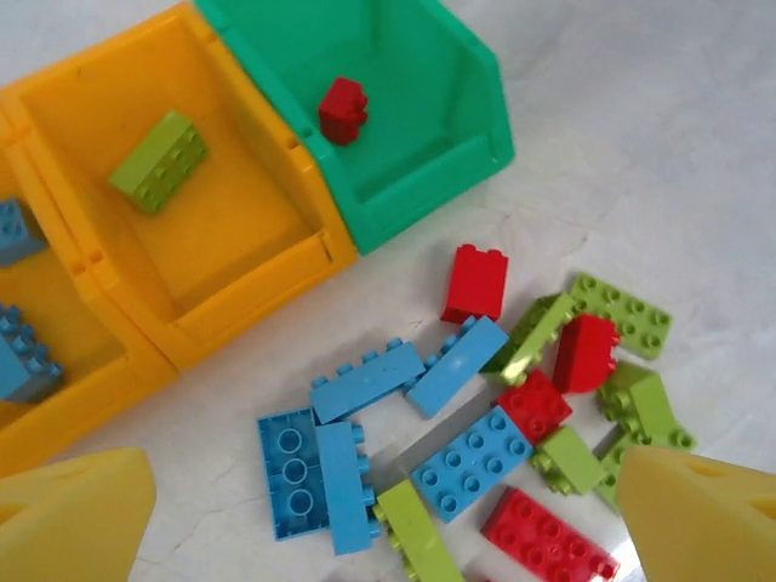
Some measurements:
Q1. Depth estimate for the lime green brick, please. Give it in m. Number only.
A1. 0.298

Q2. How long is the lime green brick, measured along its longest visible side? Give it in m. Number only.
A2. 0.063

